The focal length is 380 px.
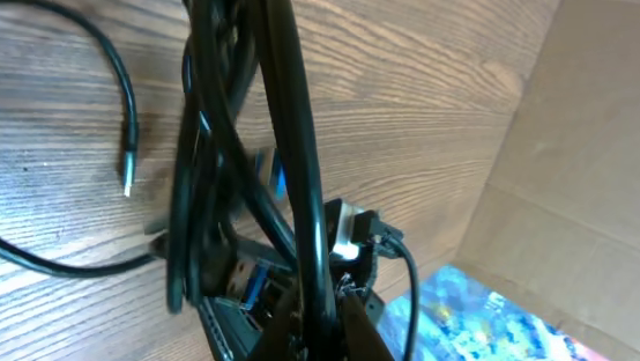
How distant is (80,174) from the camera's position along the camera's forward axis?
0.20 m

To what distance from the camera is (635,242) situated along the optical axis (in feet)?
2.11

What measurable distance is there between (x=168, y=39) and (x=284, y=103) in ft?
0.53

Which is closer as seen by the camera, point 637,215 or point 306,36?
point 306,36

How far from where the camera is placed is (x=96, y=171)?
21.1 cm

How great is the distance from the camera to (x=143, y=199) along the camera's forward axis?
23.9 centimetres

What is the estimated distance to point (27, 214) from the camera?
195 mm

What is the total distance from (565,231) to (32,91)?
83.0 cm

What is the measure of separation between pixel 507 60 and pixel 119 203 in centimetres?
60.0

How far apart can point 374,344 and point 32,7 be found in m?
0.19

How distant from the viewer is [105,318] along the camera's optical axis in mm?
255

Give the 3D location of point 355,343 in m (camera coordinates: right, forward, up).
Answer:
(0.006, 0.064, -0.028)

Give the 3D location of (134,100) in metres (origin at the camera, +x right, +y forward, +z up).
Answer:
(-0.102, 0.208, 0.044)

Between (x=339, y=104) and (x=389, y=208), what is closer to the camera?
(x=339, y=104)

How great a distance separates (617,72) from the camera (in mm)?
629

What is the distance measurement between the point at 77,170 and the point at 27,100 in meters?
0.04

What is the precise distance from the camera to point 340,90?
1.082 ft

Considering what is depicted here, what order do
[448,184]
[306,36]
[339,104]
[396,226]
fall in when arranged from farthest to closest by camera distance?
[448,184]
[396,226]
[339,104]
[306,36]

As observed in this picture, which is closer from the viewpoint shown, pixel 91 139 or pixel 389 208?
pixel 91 139

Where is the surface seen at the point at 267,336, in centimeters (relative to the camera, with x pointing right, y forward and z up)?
(-0.9, 6.8, -2.8)

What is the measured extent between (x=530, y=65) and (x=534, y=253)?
378 mm

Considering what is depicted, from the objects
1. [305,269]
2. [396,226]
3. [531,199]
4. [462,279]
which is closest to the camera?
[305,269]

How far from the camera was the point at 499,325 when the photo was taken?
2.735 feet
